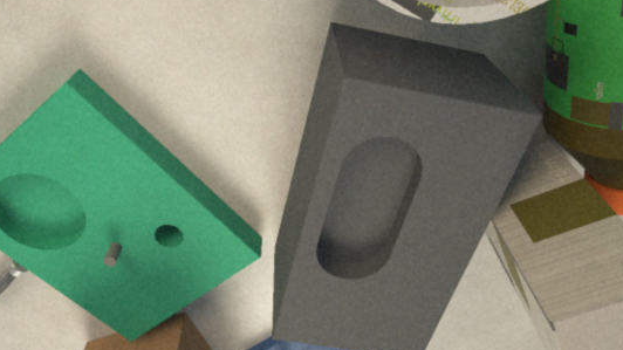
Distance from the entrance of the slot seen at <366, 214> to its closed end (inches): 0.4 in
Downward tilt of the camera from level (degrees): 58 deg
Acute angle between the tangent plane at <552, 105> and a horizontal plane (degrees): 89 deg
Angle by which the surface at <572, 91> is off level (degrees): 67 deg
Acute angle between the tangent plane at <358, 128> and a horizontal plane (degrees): 0 deg
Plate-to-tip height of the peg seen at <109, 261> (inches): 0.5 in
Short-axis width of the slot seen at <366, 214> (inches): 1.3 in
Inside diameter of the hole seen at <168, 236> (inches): 0.6 in
